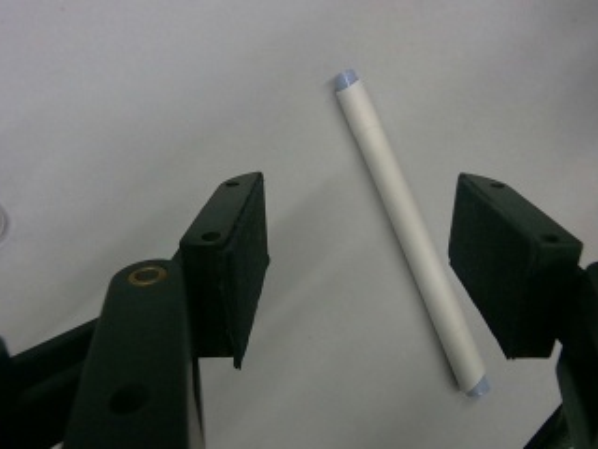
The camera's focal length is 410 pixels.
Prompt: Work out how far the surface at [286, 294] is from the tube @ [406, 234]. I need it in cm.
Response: 5.7 cm

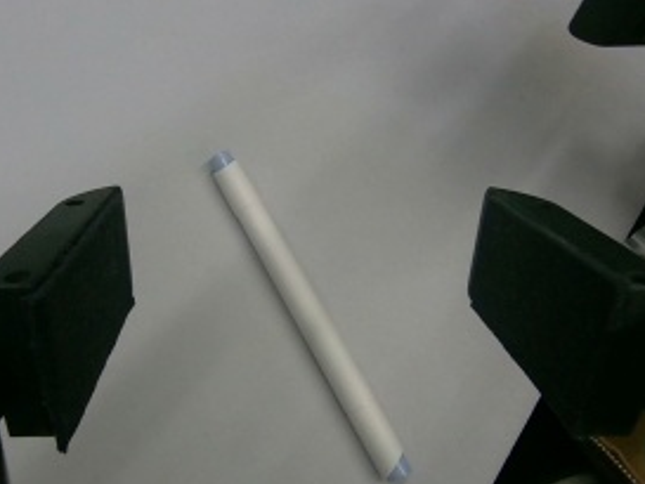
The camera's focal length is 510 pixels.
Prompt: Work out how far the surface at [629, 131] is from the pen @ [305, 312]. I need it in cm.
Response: 24.4 cm

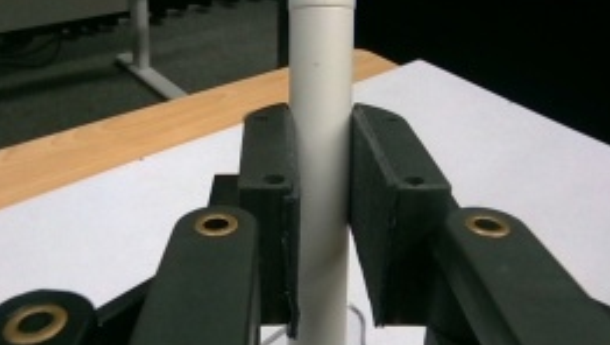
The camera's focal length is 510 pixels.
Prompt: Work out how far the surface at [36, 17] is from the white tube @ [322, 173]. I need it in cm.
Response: 175.6 cm

